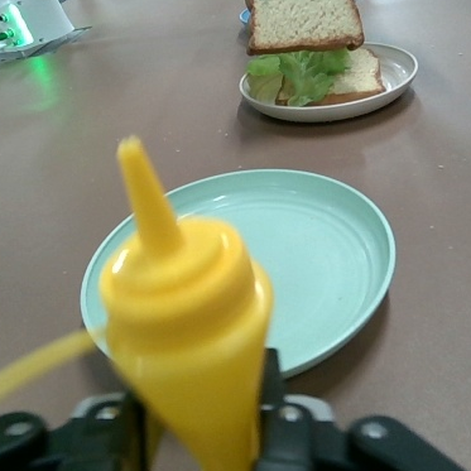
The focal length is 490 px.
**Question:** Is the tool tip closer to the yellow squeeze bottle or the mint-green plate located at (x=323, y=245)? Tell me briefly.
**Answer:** That's the yellow squeeze bottle.

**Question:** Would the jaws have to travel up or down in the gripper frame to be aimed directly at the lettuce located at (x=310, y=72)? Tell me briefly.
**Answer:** The gripper should go up.

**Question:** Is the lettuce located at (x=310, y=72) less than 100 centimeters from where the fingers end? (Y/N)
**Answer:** Y

